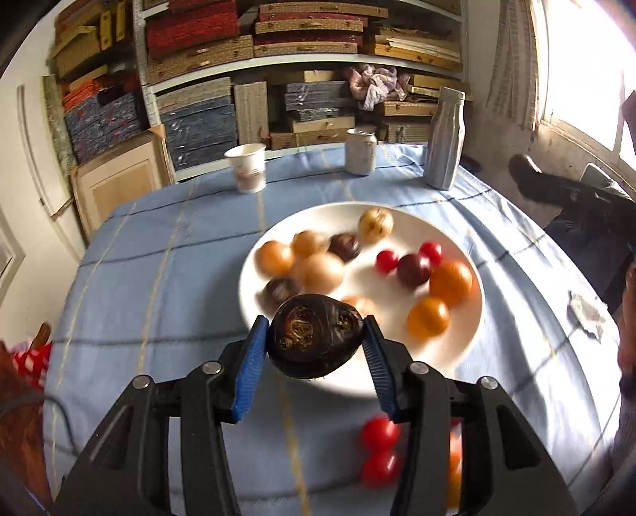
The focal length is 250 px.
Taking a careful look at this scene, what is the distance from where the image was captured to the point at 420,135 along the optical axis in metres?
1.24

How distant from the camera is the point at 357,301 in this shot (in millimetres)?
203

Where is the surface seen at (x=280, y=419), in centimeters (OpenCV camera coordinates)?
(-2.8, 13.1, 17.2)

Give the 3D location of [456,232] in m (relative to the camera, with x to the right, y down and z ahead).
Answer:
(0.223, -0.047, 0.336)

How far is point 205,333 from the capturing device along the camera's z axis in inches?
9.16

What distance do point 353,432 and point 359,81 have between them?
141.5cm

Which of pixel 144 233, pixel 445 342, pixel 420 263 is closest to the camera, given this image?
pixel 445 342

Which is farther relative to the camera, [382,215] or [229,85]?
[229,85]

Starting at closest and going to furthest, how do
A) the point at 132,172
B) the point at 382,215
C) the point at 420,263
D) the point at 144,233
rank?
1. the point at 420,263
2. the point at 382,215
3. the point at 144,233
4. the point at 132,172

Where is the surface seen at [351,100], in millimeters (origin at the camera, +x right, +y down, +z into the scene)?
(204, -881, 1116)

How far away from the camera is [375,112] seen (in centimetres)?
113.8

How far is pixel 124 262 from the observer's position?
0.32 meters

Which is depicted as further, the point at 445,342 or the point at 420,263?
the point at 420,263

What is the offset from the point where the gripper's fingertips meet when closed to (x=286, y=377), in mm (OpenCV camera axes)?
(-25, 69, 69)

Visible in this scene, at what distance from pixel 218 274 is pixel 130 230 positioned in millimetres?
270

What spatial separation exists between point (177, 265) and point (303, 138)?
1114 mm

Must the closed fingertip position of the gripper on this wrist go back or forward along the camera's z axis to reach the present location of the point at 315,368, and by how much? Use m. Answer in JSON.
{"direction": "back", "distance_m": 0.032}

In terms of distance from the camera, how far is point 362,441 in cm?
14.4

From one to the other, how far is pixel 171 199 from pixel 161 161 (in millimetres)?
771

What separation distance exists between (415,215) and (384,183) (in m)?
0.17

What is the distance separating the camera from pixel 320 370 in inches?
3.89

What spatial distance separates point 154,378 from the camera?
190 mm

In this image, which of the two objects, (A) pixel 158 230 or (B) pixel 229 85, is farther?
(B) pixel 229 85

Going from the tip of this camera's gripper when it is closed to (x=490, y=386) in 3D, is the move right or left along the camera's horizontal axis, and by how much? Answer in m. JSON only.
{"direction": "right", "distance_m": 0.061}

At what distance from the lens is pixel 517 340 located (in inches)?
7.58

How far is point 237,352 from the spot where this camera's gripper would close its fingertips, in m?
0.05

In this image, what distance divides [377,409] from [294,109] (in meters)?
1.29
